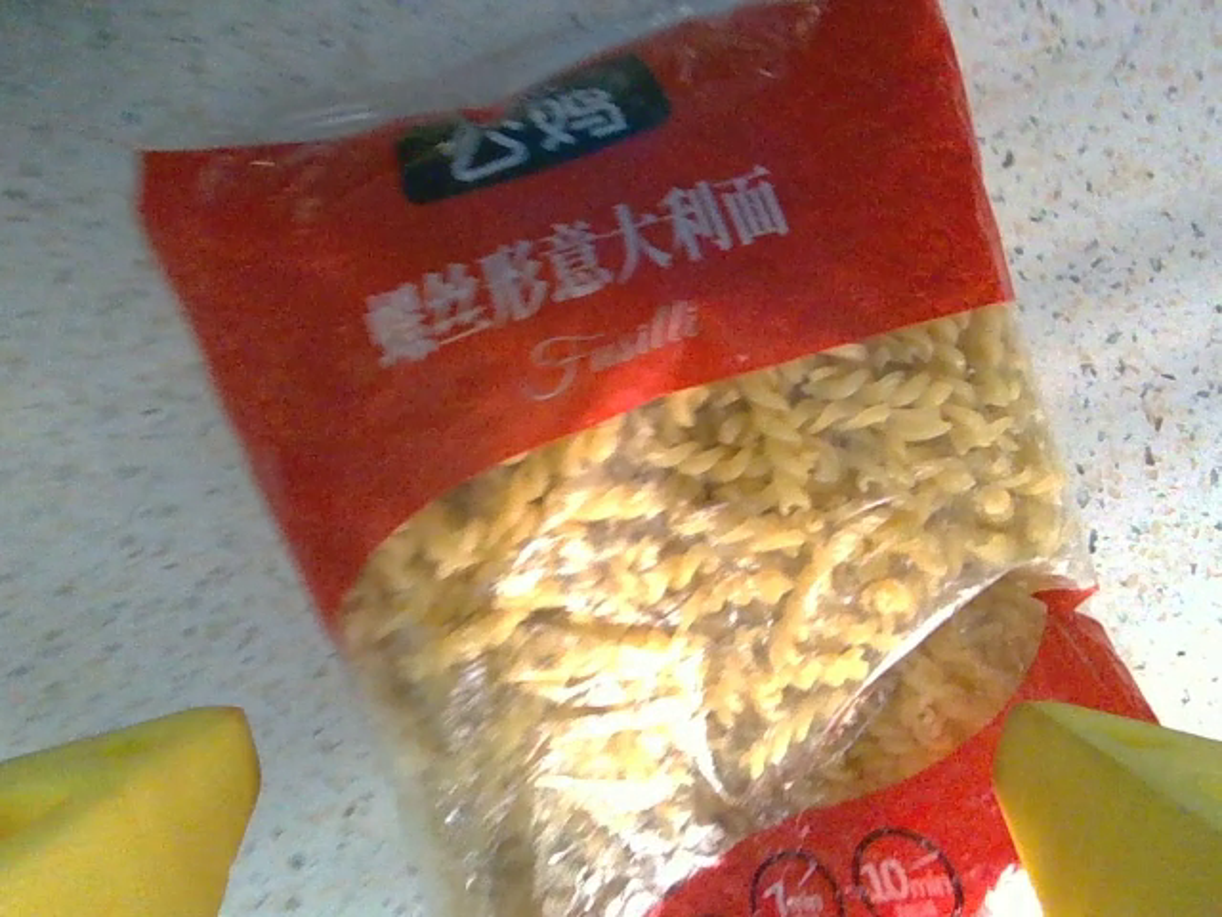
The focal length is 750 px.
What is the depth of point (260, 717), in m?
0.180
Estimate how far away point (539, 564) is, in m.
0.138
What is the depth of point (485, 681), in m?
0.144
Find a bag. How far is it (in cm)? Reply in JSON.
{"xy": [621, 373], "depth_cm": 12.6}
